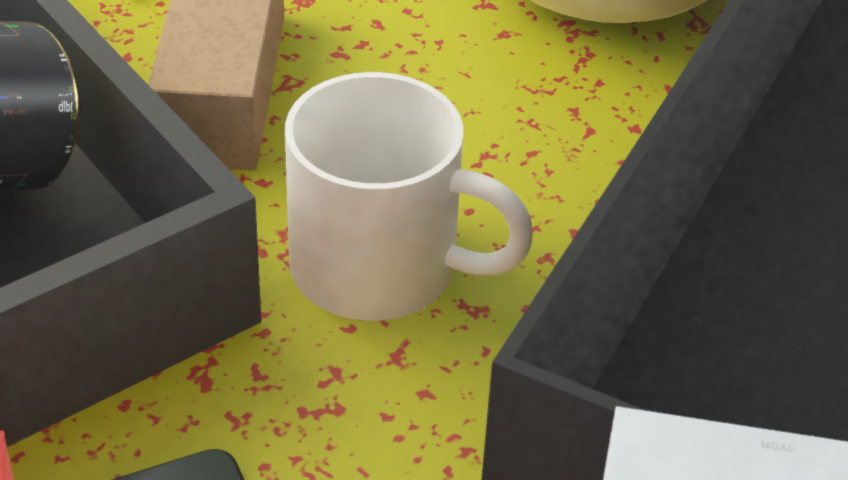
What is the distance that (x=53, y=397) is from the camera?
0.703 metres

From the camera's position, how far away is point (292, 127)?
2.399 feet

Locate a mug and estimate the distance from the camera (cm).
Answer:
[387, 224], 72.1 cm

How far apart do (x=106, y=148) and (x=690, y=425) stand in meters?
0.375

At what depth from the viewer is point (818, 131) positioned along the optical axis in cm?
85.9

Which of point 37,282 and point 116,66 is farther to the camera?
point 116,66

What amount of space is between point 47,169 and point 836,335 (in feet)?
1.152

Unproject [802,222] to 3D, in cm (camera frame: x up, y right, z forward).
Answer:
(0.8, 17.8, 81.1)

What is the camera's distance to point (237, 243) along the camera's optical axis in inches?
28.19

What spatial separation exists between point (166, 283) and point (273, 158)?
147 millimetres

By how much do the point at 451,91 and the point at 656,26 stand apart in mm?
125

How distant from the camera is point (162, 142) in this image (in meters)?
0.734

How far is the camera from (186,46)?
2.689 feet

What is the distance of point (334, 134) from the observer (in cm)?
77.4

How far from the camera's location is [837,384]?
739mm

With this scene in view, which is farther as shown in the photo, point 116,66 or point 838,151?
point 838,151

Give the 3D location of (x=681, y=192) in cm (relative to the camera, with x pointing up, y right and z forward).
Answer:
(2.1, 11.3, 76.1)

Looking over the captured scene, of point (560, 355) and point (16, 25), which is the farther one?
point (16, 25)
